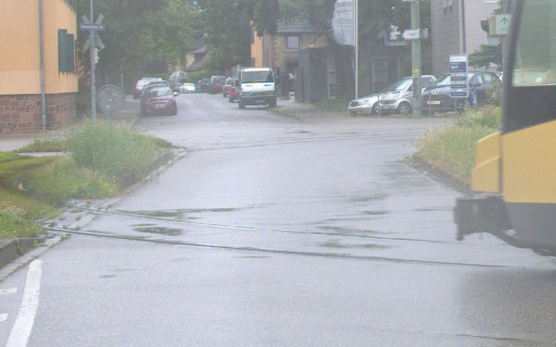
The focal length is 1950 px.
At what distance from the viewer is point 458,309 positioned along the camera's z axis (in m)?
12.2

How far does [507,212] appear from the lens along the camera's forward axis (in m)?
13.2

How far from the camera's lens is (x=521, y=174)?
1318 centimetres

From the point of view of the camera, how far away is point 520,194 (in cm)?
1322

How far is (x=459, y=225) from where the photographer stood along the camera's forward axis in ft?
46.5
